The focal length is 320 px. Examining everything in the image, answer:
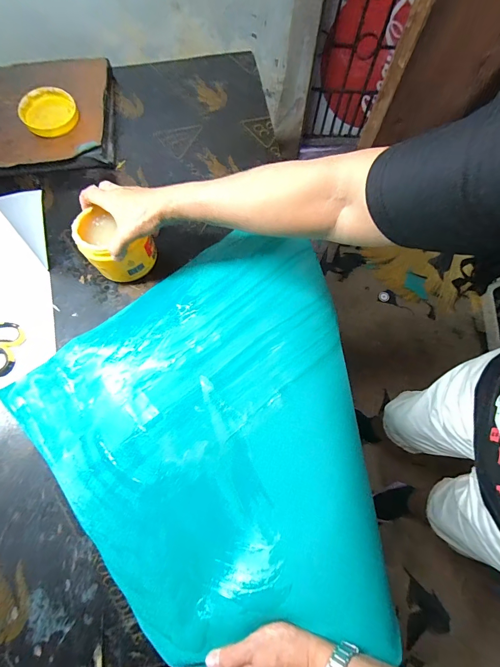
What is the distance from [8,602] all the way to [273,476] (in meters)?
0.339

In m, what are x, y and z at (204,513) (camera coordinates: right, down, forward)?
(-0.058, 0.229, 0.404)

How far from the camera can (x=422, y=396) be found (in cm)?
63.9

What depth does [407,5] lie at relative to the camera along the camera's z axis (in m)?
1.100

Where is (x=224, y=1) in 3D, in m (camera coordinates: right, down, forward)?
(-0.077, -0.990, 0.946)

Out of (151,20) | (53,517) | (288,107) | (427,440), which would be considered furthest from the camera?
(288,107)

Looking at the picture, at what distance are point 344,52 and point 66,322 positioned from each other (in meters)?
1.536

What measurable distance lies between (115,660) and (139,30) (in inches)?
59.53

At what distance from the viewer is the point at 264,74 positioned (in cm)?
112.8

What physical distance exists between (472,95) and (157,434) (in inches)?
56.97

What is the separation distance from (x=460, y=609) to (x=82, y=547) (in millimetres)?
1223

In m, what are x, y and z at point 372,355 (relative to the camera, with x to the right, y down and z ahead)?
(0.463, 0.083, 1.195)

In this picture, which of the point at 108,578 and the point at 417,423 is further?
the point at 417,423

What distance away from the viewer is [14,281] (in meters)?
0.493

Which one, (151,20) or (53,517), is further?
(151,20)

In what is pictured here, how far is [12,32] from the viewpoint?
101.6cm

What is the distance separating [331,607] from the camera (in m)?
0.351

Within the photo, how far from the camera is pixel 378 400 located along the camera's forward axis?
114.8 cm

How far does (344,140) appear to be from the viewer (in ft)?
5.314

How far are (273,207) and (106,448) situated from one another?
0.370 meters

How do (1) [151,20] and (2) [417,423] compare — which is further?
(1) [151,20]

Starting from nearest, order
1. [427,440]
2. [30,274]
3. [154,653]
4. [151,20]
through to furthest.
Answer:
1. [154,653]
2. [30,274]
3. [427,440]
4. [151,20]

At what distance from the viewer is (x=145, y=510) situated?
402mm
